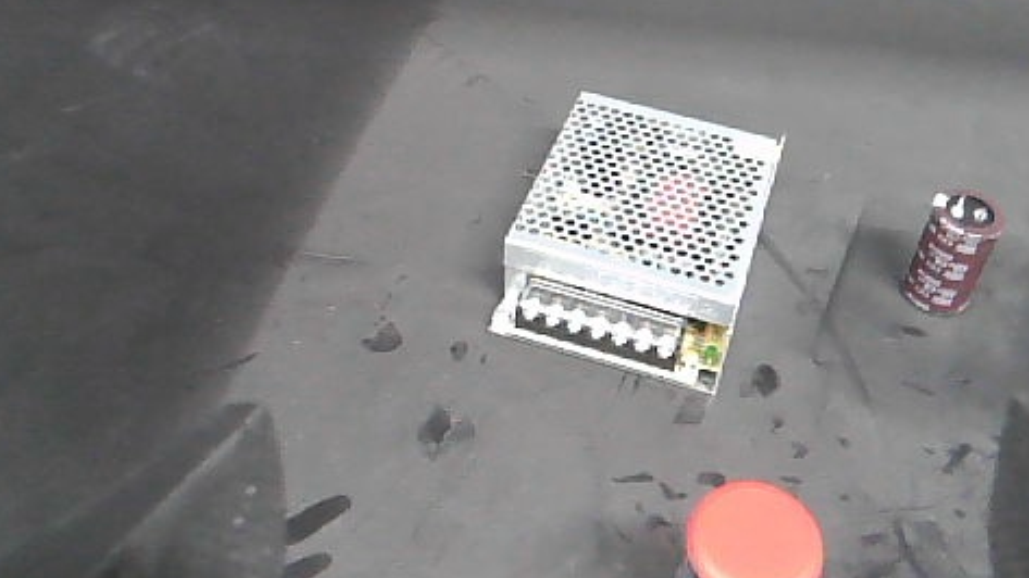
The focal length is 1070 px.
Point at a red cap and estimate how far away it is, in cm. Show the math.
Position in the image: (753, 542)
Opposite edges: (688, 547), (823, 547)
Size in the image = 823 − 688 = 135 px
True size ≈ 3.8 cm
Distance from the camera = focal length × true size / size in the image = 1070 × 3.8 / 135 = 30.1 cm
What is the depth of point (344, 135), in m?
0.53
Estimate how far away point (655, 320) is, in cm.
42.7
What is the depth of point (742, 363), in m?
0.45
